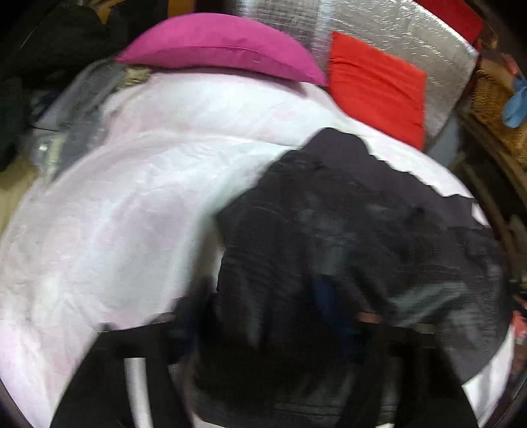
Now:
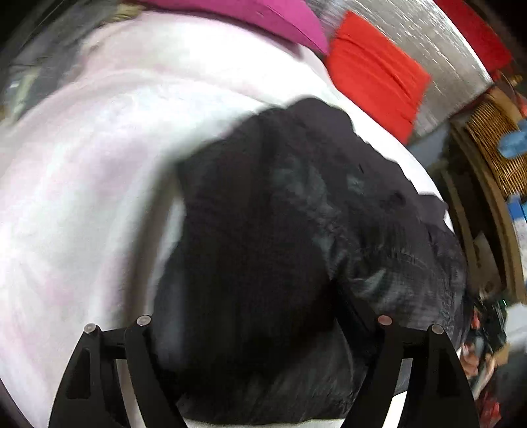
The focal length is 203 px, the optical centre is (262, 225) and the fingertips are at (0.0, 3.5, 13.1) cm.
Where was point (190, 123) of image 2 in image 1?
[221, 177]
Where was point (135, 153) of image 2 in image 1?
[177, 209]
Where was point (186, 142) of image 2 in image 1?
[220, 194]
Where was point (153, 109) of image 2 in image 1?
[185, 167]
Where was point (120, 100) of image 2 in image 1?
[154, 162]
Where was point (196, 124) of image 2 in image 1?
[226, 177]
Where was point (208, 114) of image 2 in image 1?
[235, 166]
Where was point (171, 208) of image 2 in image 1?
[216, 254]
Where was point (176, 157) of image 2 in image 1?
[214, 209]
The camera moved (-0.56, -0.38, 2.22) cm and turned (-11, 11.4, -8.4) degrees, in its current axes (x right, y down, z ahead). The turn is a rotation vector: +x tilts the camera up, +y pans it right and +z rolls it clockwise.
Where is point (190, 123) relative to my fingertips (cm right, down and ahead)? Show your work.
Same point in image 1: (221, 177)
Lens distortion: too large to triangulate
Depth: about 17.9 cm
Right of the camera: about -7.3 cm
Down from the camera: about -10.4 cm
Offset = (right, down, depth) - fingertips = (-7.3, -10.4, 17.9) - (0.0, 3.5, 13.1) = (-7.3, -13.9, 4.8) cm
Is that point where the fingertips would close? no
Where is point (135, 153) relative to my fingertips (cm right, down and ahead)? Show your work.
Same point in image 1: (177, 209)
Lens distortion: too large to triangulate
Depth: about 14.0 cm
Right of the camera: about -10.8 cm
Down from the camera: about -6.2 cm
Offset = (right, down, depth) - fingertips = (-10.8, -6.2, 14.0) - (0.0, 3.5, 13.1) = (-10.8, -9.7, 0.9) cm
Is that point where the fingertips would close? no
